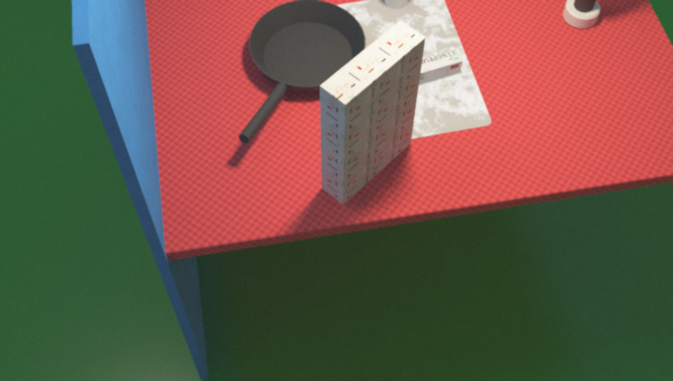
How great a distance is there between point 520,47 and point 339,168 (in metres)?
0.558

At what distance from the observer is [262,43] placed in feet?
5.784

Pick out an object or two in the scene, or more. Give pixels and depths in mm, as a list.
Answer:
- box (369, 111): 1399 mm

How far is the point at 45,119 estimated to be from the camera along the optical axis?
2.447 meters

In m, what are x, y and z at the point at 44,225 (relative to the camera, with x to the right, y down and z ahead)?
(-0.785, 0.093, 2.257)

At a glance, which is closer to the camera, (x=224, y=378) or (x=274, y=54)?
(x=274, y=54)

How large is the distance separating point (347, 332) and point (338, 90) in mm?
925

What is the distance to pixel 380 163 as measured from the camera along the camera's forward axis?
1583mm

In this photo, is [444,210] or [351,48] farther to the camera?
[351,48]

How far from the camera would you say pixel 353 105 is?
4.384 feet

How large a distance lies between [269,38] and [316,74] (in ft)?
0.458

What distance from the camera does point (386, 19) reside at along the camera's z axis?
1.820 m

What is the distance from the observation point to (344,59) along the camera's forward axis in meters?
1.753

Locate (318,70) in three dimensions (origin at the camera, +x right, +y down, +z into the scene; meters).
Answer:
(-0.037, -0.249, 1.737)

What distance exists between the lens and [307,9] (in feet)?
5.894

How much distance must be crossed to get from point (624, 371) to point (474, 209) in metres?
0.760

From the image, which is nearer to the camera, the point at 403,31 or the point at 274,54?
the point at 403,31

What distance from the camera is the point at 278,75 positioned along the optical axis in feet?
5.676
